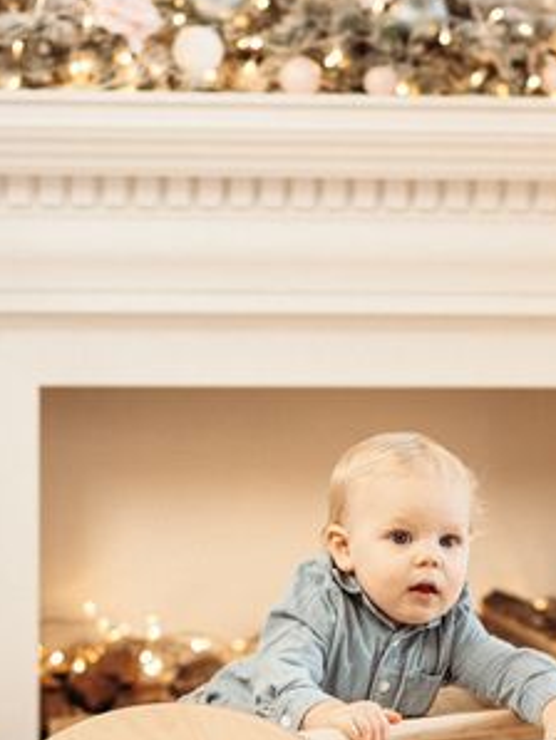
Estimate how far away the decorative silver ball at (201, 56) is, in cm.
381.6
